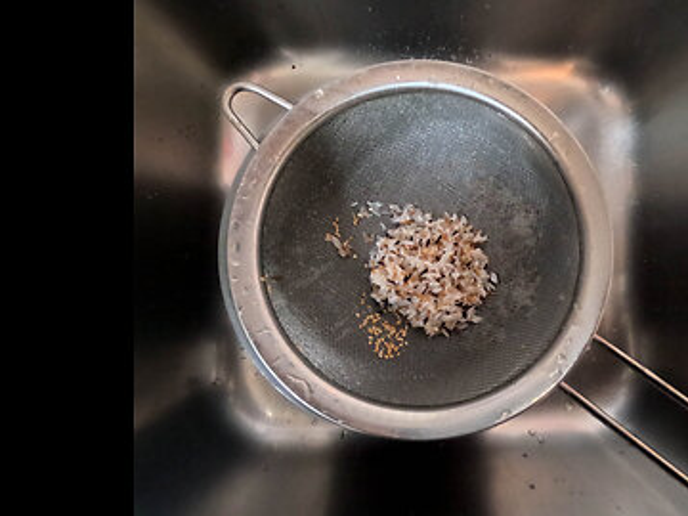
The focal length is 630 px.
The distance between the lens and the pile of grain at (x=430, y=270) is 34.4 centimetres.
The strainer metal rim lies at roughly 30.9 centimetres from the camera.
By my estimate, the spot at (x=174, y=406) is 35.5 centimetres from the camera.
Taking depth into account, the metal mesh strainer at (x=429, y=172) and the pile of grain at (x=430, y=270) are 5.6 centimetres apart.
